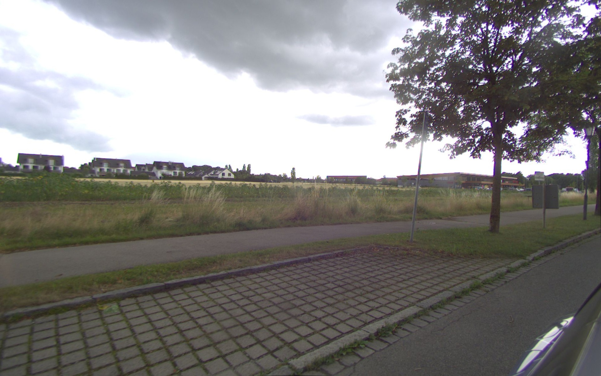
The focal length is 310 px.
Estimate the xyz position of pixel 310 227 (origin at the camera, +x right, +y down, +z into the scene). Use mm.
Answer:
(399, 1217, 9155)

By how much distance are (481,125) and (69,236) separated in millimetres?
12297

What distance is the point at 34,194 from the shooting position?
1885 centimetres

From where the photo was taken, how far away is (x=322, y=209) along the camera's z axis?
461 inches

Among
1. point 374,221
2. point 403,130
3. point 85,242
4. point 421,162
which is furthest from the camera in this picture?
point 374,221

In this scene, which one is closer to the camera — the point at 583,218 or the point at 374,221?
the point at 374,221

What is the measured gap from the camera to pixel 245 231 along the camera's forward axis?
8151mm

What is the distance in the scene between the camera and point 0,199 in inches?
686

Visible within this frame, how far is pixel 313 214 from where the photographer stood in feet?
35.3

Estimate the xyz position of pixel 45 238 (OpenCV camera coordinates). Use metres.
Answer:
(-5.23, 1.08, 6.46)

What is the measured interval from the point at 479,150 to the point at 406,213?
4036 millimetres

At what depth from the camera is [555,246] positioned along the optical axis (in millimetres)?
7293

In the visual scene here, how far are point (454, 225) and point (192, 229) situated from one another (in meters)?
8.25

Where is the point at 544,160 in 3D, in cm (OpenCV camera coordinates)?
(1449, -133, 1819)

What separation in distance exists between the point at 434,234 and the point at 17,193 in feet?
78.5

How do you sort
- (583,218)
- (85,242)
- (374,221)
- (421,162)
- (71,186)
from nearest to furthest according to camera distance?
(85,242)
(421,162)
(374,221)
(583,218)
(71,186)

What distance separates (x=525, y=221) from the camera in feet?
40.1

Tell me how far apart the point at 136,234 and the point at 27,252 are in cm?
189

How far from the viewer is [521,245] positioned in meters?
6.98

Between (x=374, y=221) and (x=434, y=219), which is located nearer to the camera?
(x=374, y=221)

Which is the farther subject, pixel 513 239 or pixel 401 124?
pixel 401 124

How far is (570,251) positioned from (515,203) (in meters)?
16.3

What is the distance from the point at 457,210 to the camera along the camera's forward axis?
16235mm
